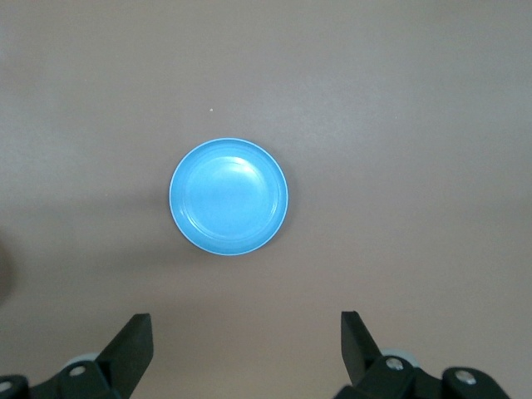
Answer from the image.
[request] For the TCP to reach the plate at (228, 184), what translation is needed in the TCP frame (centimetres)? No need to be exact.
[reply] You'd move 5 centimetres left, 4 centimetres up and 39 centimetres forward.
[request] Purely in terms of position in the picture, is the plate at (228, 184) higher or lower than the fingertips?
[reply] In the picture, the plate at (228, 184) appears higher than the fingertips.
